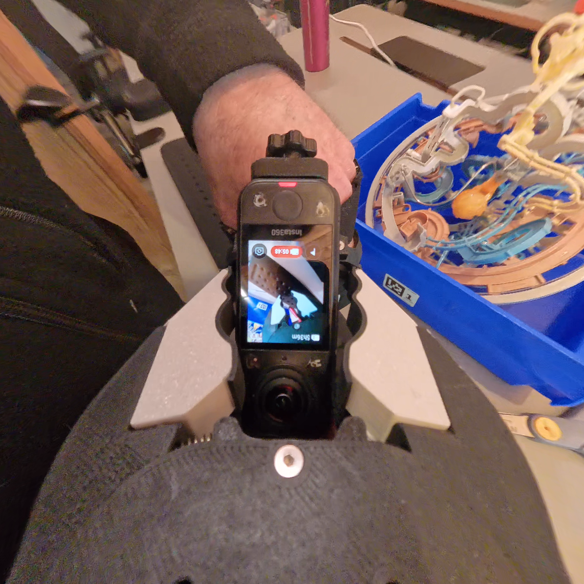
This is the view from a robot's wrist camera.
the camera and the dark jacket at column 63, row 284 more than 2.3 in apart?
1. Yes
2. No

1

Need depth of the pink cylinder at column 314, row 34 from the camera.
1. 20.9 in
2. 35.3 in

1

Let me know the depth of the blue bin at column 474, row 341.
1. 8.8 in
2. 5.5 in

1

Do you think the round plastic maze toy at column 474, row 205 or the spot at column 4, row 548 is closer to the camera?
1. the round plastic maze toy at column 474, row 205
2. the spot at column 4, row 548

2

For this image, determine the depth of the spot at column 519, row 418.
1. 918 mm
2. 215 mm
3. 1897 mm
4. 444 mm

2

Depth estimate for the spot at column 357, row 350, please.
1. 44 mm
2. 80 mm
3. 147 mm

2

